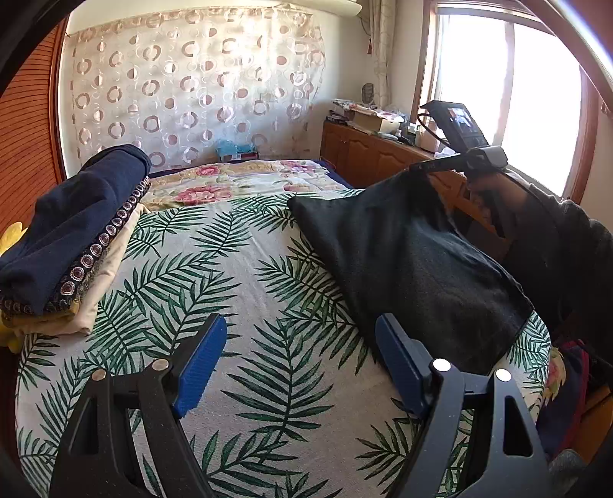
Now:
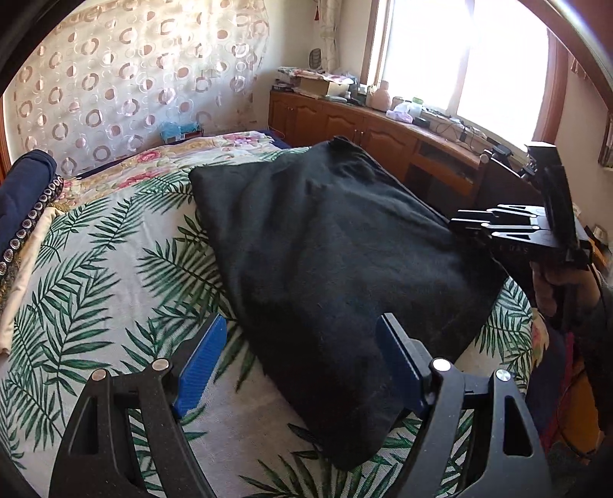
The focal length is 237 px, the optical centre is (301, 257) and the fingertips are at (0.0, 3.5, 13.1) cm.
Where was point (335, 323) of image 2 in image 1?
[426, 328]
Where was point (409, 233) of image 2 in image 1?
[464, 270]
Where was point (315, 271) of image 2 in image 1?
[410, 292]
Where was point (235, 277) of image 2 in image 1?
[352, 291]
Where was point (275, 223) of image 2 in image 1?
[375, 253]
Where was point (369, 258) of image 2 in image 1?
[441, 286]
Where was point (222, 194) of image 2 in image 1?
[326, 225]
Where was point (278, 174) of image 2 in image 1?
[368, 214]
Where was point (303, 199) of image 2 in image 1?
[391, 234]
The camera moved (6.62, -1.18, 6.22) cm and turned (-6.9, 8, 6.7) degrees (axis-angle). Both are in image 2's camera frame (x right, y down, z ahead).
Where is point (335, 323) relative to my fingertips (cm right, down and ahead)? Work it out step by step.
Same point in image 1: (426, 328)
Lens distortion: too large to triangulate
Estimated depth ~ 13.7 cm
Right of the camera ~ 2.0 cm
Down from the camera ~ 4.0 cm
Offset = (right, down, depth) - fingertips = (2.0, 4.0, 13.7) - (0.0, 3.5, 13.1) = (2.0, 0.5, 0.6) cm
Is that point where the fingertips would close? maybe
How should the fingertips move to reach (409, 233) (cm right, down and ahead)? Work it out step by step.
Same point in image 1: (464, 270)
Lens distortion: too large to triangulate
Estimated depth ~ 21.5 cm
Right of the camera ~ 10.6 cm
Down from the camera ~ -2.4 cm
Offset = (right, down, depth) - fingertips = (10.6, -2.4, 21.5) - (0.0, 3.5, 13.1) = (10.6, -5.9, 8.4) cm
Is that point where the fingertips would close? no
